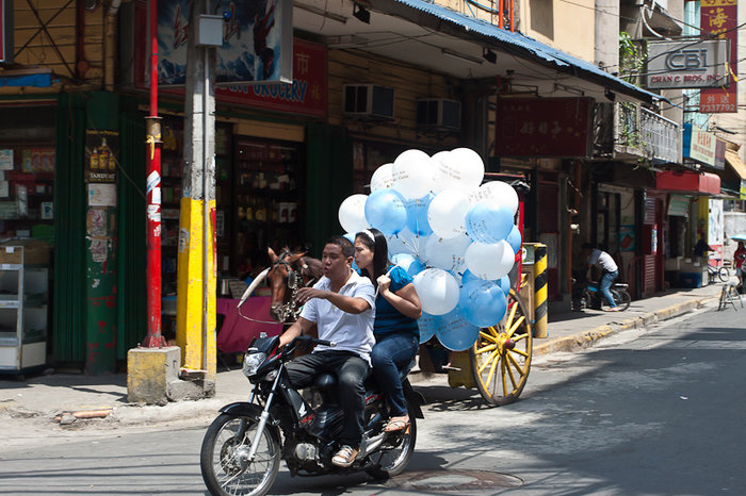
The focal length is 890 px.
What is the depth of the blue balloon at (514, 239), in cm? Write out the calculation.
Opposite edges: (514, 224), (514, 254)
Real span ≈ 28.5 cm
Apparent span = 254 - 224 = 30 px
Distance from the camera = focal length * real span / apparent span = 890 * 28.5 / 30 = 845.5 cm
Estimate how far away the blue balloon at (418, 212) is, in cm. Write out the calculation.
Opposite edges: (429, 193), (426, 236)
Real span ≈ 39.0 cm
Apparent span = sqrt((429 - 426)^2 + (236 - 193)^2) = 43 px
Distance from the camera = focal length * real span / apparent span = 890 * 39.0 / 43 = 807.2 cm
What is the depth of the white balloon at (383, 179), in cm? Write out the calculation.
Opposite edges: (393, 163), (371, 192)
Real span ≈ 34.4 cm
Apparent span = sqrt((393 - 371)^2 + (192 - 163)^2) = 36 px
Distance from the camera = focal length * real span / apparent span = 890 * 34.4 / 36 = 850.4 cm
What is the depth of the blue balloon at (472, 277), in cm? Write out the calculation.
Opposite edges: (461, 279), (481, 279)
Real span ≈ 18.4 cm
Apparent span = 481 - 461 = 20 px
Distance from the camera = focal length * real span / apparent span = 890 * 18.4 / 20 = 818.8 cm
